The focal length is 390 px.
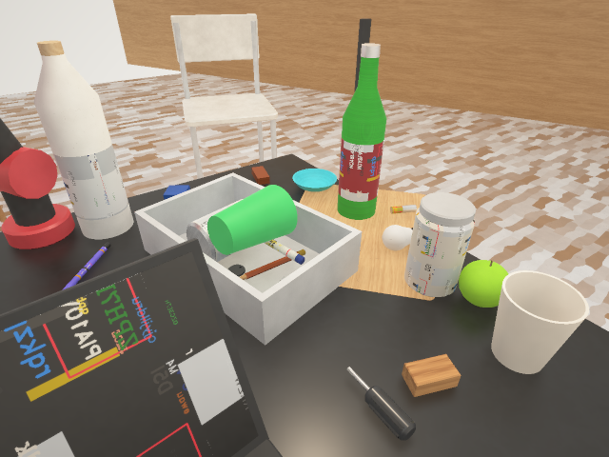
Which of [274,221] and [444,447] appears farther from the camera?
[274,221]

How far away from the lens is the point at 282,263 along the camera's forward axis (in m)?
0.616

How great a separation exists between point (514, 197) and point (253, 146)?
168.7 centimetres

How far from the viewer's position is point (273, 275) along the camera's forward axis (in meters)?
0.599

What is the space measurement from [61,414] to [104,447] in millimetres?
43

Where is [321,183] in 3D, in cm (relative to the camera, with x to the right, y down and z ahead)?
(3.7, -10.1, 86.3)

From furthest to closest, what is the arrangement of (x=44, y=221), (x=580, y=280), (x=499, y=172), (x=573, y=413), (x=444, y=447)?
1. (x=499, y=172)
2. (x=580, y=280)
3. (x=44, y=221)
4. (x=573, y=413)
5. (x=444, y=447)

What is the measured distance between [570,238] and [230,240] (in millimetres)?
1854

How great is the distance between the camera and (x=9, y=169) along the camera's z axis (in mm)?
581

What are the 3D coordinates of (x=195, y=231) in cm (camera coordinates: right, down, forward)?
(-16.6, 0.5, 59.0)

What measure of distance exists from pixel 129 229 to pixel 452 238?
55.3 centimetres

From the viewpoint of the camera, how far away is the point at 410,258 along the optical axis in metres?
0.559

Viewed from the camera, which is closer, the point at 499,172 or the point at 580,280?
the point at 580,280

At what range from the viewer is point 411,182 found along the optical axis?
7.470 ft

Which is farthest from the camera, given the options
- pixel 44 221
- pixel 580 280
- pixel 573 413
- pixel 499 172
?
pixel 499 172

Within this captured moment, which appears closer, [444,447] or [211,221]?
[444,447]

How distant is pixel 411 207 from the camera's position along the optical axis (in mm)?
759

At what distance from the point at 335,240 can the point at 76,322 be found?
0.392 metres

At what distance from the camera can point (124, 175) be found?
2.332 m

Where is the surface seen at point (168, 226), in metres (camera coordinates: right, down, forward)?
(-0.233, -0.004, 0.665)

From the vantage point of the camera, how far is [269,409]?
418mm

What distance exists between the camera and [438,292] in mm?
552

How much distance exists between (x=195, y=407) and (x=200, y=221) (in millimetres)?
312
